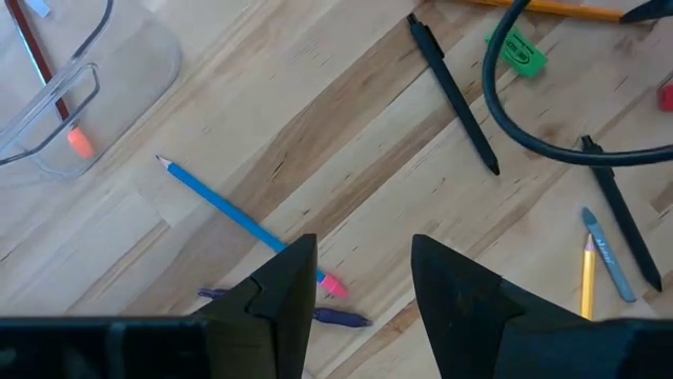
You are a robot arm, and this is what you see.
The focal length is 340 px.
Suppose someone nudged the green eraser located at [519, 53] closer to the gripper. In the camera's view, would it shift left or right? Answer in JSON. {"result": "left"}
Would the green eraser located at [519, 53] survive a crop that discards the left half of the image? Answer in JSON. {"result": "yes"}
